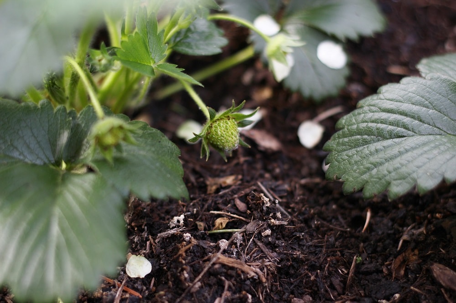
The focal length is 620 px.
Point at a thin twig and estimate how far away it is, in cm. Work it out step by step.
Position in the image: (205, 269)
Edges: (176, 302), (244, 226)
Size in the image = √((244 − 176)² + (302 − 226)²) = 102 px
Physical size ≈ 3.6 cm
Distance from the camera = focal length × physical size / size in the image = 620 × 3.6 / 102 = 21.9 cm
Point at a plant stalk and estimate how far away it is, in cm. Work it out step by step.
Position in the image: (209, 71)
Edges: (155, 97), (254, 49)
Size in the image = √((254 − 155)² + (97 − 49)²) = 110 px
Physical size ≈ 5.6 cm
Distance from the camera = focal length × physical size / size in the image = 620 × 5.6 / 110 = 31.6 cm
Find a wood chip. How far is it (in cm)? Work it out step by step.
Position in the image: (240, 267)
Edges: (218, 257), (265, 278)
Size in the image = √((265 − 218)² + (278 − 257)²) = 51 px
Physical size ≈ 1.8 cm
Distance from the camera = focal length × physical size / size in the image = 620 × 1.8 / 51 = 21.9 cm
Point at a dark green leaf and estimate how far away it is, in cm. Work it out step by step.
Position in the image: (145, 166)
Edges: (95, 157), (183, 174)
Size in the image = √((183 − 95)² + (174 − 157)²) = 90 px
Physical size ≈ 3.1 cm
Distance from the camera = focal length × physical size / size in the image = 620 × 3.1 / 90 = 21.4 cm
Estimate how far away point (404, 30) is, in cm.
34.1
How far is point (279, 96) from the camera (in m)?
0.32
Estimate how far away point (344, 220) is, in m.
0.26
